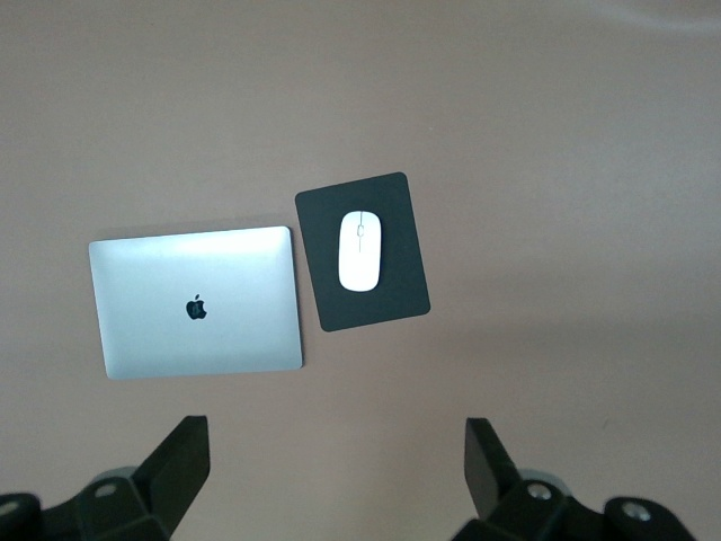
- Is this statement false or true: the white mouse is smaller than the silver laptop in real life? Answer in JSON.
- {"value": "true"}
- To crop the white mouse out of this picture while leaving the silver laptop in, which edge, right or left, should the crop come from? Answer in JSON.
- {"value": "right"}
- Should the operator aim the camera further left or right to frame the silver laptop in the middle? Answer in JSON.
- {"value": "left"}
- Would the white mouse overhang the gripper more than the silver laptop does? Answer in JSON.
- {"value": "no"}
